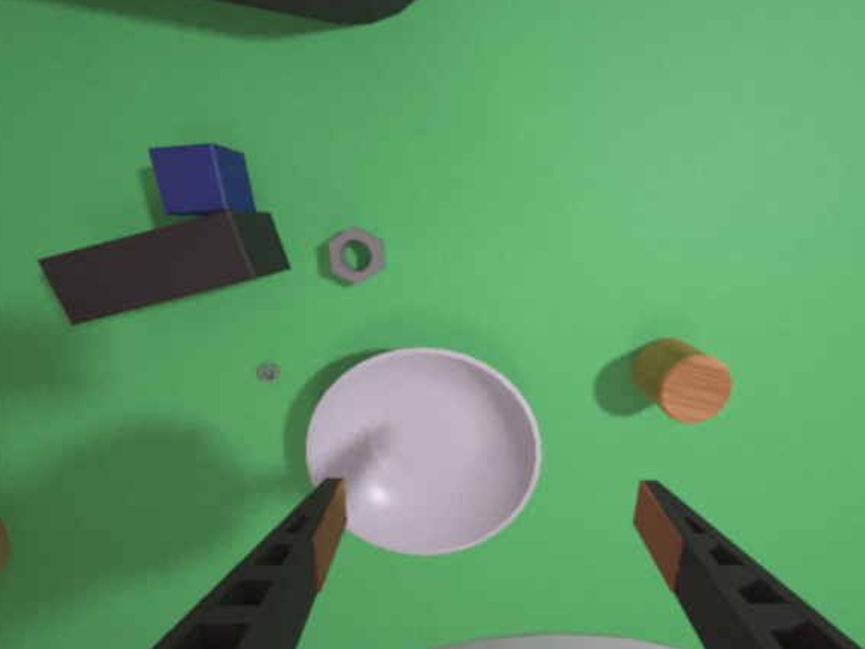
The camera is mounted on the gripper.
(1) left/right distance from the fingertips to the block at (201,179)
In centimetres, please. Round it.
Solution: 13 cm left
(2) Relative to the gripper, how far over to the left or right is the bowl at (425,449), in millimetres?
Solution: 32 mm left
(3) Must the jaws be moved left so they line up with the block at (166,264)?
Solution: yes
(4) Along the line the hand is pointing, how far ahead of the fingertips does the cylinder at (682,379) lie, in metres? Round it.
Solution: about 0.09 m
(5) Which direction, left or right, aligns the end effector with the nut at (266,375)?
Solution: left
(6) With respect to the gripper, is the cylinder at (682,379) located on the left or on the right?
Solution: right
